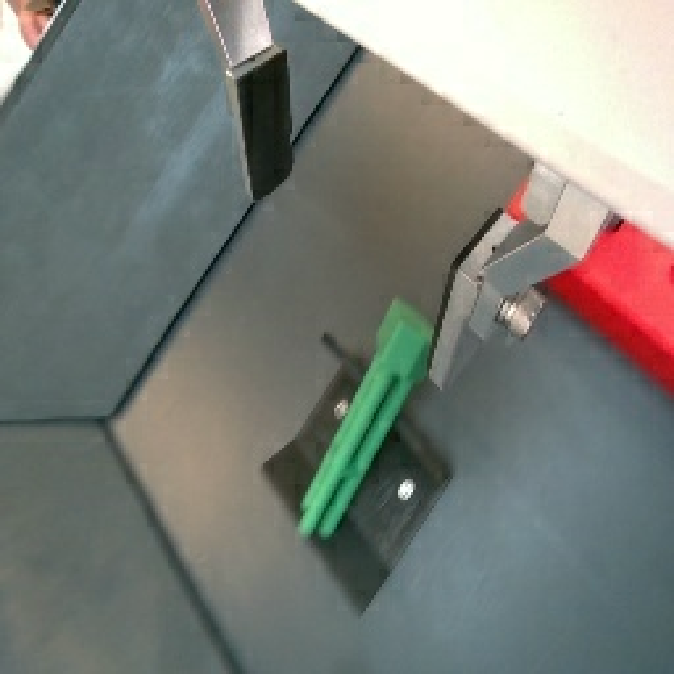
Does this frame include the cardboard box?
Nope.
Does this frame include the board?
Yep.
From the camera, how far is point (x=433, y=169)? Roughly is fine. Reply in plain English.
391 mm from the camera.
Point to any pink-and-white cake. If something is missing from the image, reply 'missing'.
missing
